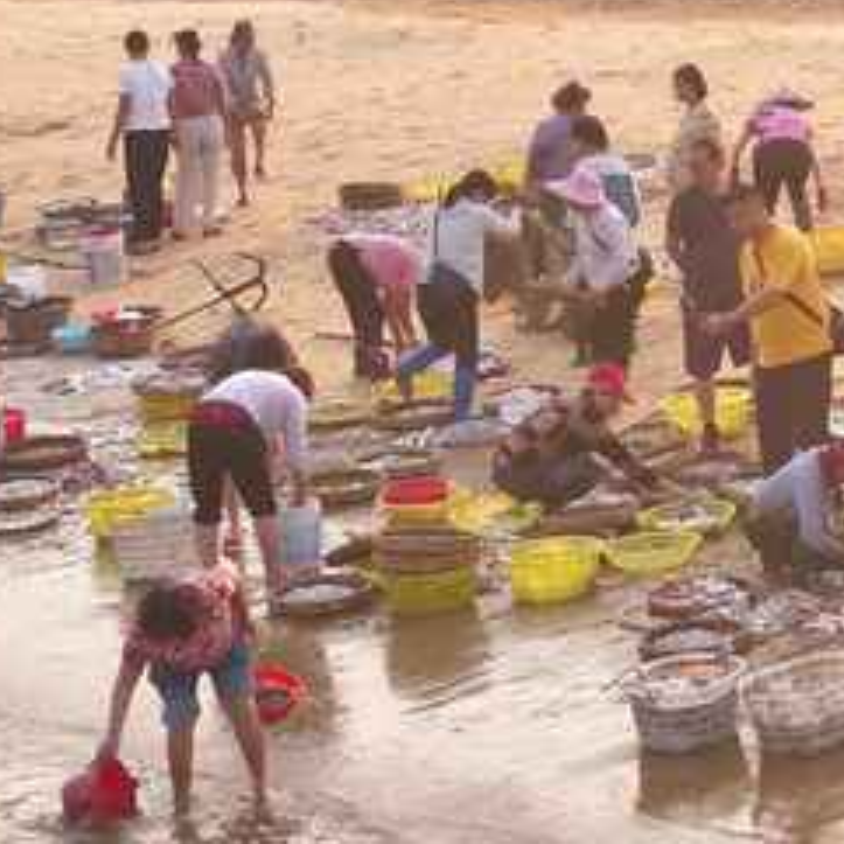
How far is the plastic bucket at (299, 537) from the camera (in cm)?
1437.1
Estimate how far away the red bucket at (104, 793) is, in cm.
1140.6
